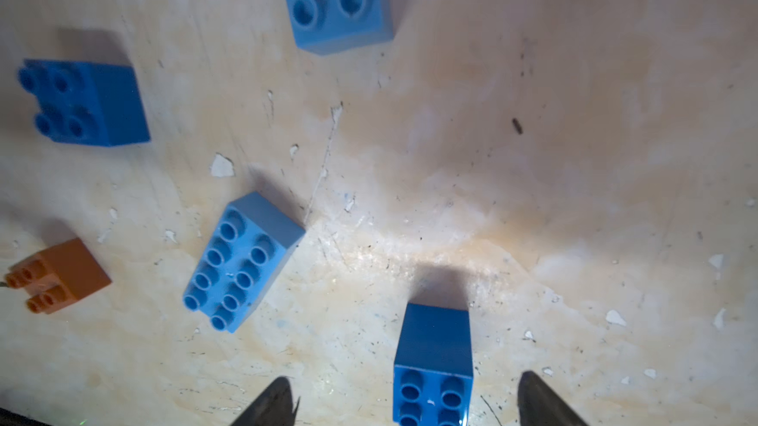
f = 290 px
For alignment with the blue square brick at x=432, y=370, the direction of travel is right.
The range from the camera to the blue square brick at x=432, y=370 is 11.5 centimetres.
